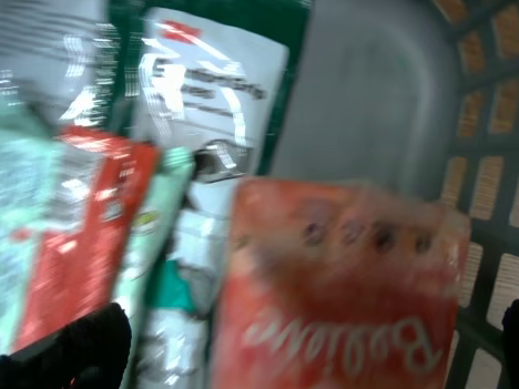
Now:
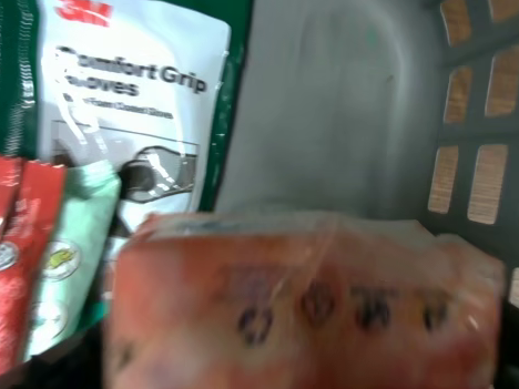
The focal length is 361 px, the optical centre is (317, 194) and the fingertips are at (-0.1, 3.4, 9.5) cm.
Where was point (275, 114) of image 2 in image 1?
[317, 121]
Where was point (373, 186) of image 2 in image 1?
[393, 186]
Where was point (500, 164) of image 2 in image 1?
[497, 172]
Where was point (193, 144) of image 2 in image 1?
[252, 140]
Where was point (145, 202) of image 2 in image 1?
[210, 182]
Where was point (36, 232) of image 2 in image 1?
[135, 195]
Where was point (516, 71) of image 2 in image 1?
[514, 99]
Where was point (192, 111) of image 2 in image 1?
[252, 113]
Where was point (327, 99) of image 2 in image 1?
[361, 111]
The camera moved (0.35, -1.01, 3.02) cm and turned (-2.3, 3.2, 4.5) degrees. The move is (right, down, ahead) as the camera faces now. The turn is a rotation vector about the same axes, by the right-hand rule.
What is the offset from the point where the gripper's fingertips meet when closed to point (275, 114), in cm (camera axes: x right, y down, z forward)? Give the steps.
Match in image 1: (317, 121)
Lens distortion: small
With the camera's turn undone = (317, 121) rotated by (2.3, -3.2, -4.5) degrees = (290, 107)
Shift in x = 290 - 275 = 15 px
Pixels from centre = 290 - 317 = -27 px
Depth = (focal length · move right - pixels from centre · move ahead) / shift = (361 · 0.35 - (-27) · 3.02) / 15 = (126.35 - (-81.54)) / 15 = 207.89 / 15 = 13.9 cm
Right of the camera = (x - centre x) · depth / focal length = (275 - 317) · 13.9 / 361 = -1.6 cm
Down from the camera = (y - centre y) · depth / focal length = (114 - 194) · 13.9 / 361 = -3.1 cm
Offset = (right, down, depth) - fingertips = (-1.6, -3.1, 13.9) - (-0.1, 3.4, 9.5) = (-1.5, -6.5, 4.4) cm
Between the fingers? no
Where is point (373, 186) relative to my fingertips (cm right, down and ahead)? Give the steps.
Match in image 1: (393, 186)
Lens distortion: small
With the camera's turn undone = (393, 186) rotated by (2.3, -3.2, -4.5) degrees = (371, 167)
Shift in y = 167 - 186 = -19 px
Pixels from centre = 167 - 194 = -27 px
Depth = (focal length · move down - pixels from centre · move ahead) / shift = (361 · (-1.01) - (-27) · 3.02) / (-19) = (-364.61 - (-81.54)) / (-19) = -283.07 / (-19) = 14.9 cm
Right of the camera = (x - centre x) · depth / focal length = (373 - 317) · 14.9 / 361 = 2.3 cm
Down from the camera = (y - centre y) · depth / focal length = (186 - 194) · 14.9 / 361 = -0.3 cm
Offset = (right, down, depth) - fingertips = (2.3, -0.3, 14.9) - (-0.1, 3.4, 9.5) = (2.4, -3.7, 5.4) cm
Between the fingers? no
